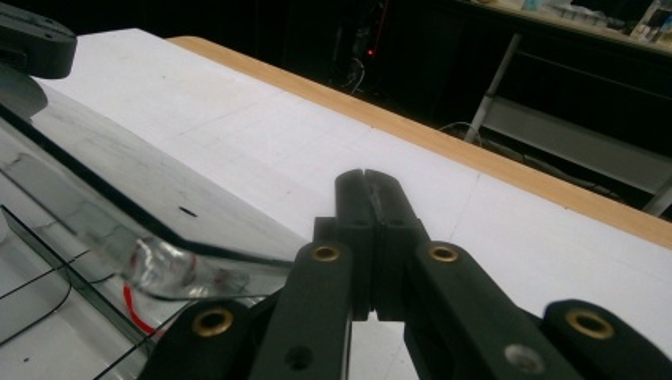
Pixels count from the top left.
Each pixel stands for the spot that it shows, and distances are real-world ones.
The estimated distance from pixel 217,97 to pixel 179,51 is 14.6 centimetres.
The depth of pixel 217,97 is 37.3 centimetres.
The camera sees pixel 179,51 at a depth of 45.9 centimetres.
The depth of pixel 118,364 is 14.9 centimetres.
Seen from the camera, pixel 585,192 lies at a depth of 37.9 centimetres.
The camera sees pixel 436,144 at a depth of 40.9 centimetres.
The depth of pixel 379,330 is 18.6 centimetres.
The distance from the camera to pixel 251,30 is 128.9 centimetres.
